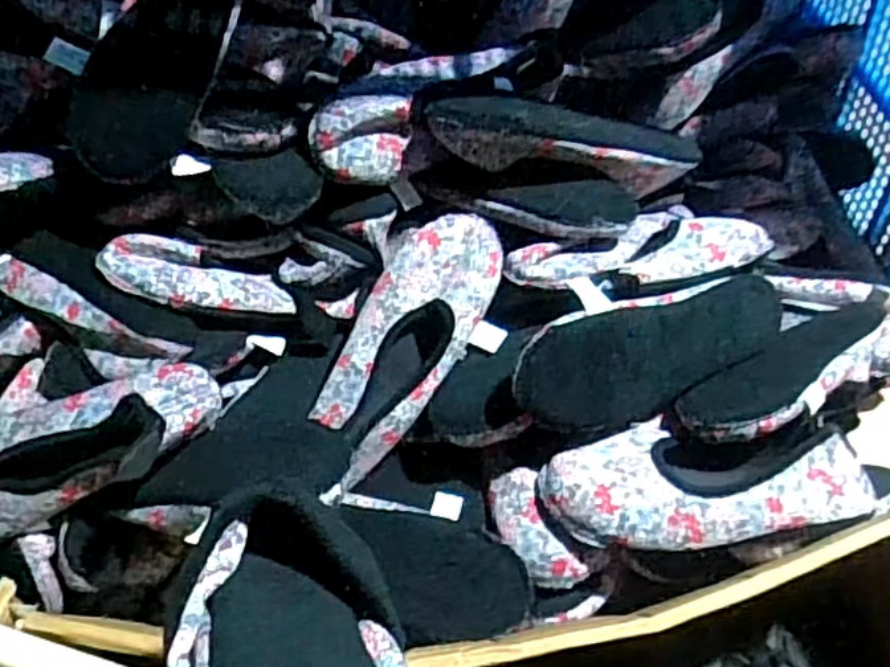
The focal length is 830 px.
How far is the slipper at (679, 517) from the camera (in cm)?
65.9
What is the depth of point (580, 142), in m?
0.712
